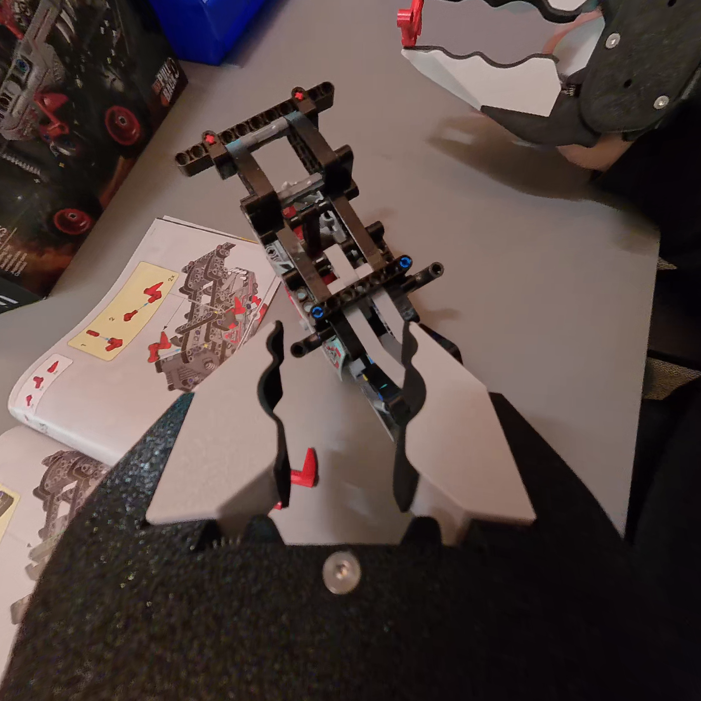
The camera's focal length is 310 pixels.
Prompt: Along the viewing direction, how far away is point x=123, y=524?
1. 3 centimeters
2. 6 centimeters
3. 2 centimeters
4. 1 centimeter
Response: 2. 6 centimeters

Prompt: Tell me how far into the scene the blue bin at x=213, y=17 sits, measured from the camera.
1. 29 centimeters
2. 42 centimeters
3. 20 centimeters
Response: 1. 29 centimeters

Prompt: Could you estimate how far the black Lego chassis at x=314, y=227 is from the camera?
1. 16 centimeters
2. 28 centimeters
Response: 1. 16 centimeters

Prompt: the open instruction booklet at x=133, y=328 further from lens than point x=228, y=628
1. No
2. Yes
Response: 2. Yes

Prompt: How far off is the grey table at x=516, y=287 from whoever took this picture?
1. 15 centimeters
2. 23 centimeters
Response: 2. 23 centimeters

Prompt: how far the blue bin at x=213, y=17 from the grey table at x=516, y=287
1. 36 centimeters
2. 70 centimeters
Response: 1. 36 centimeters

